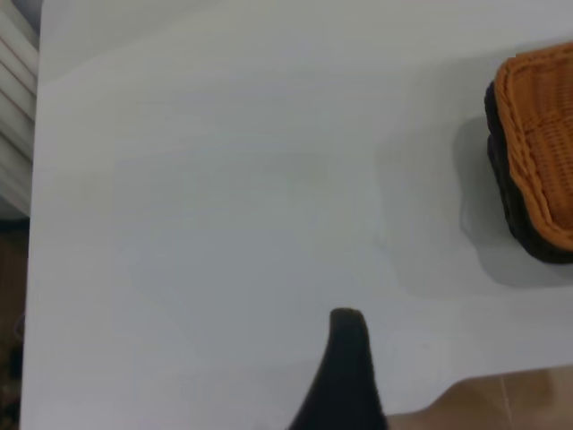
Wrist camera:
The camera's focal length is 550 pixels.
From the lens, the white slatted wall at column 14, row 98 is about 28.4 inches away.
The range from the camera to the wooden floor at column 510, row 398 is 21.6 inches.
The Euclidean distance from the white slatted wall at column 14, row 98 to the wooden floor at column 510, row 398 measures 27.1 inches.
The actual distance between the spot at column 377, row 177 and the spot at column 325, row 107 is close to 4.4 inches.
